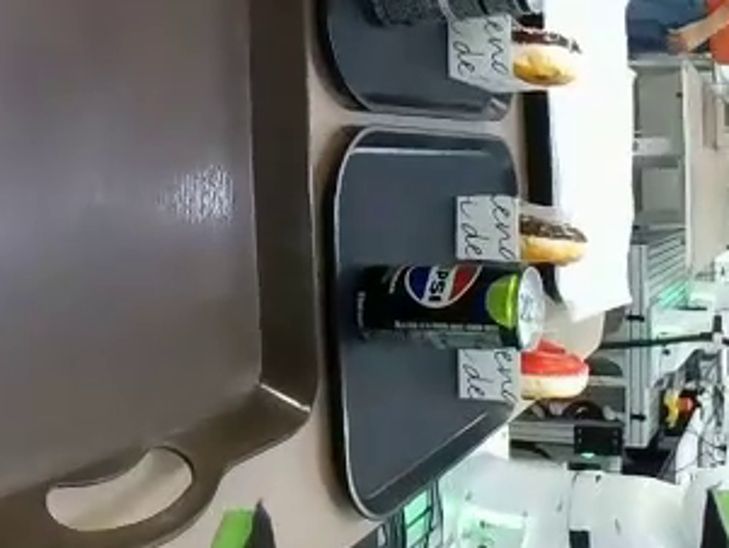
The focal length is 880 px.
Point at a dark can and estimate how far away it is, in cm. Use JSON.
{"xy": [488, 304], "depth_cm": 51.0}
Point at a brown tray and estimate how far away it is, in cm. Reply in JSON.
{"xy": [52, 88], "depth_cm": 32.7}
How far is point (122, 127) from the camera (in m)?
0.366
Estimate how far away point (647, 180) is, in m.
2.414
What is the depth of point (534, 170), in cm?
89.0
